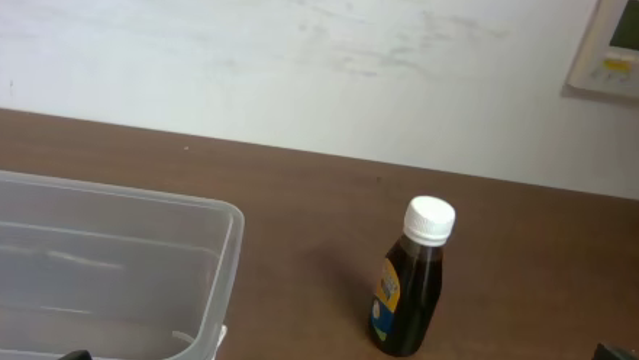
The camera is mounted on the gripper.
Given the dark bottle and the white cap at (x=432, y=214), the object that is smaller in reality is the white cap.
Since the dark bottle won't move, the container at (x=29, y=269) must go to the right in the image to meet it.
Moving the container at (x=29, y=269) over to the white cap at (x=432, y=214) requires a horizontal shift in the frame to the right.
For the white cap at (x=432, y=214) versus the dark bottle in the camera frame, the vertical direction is up.
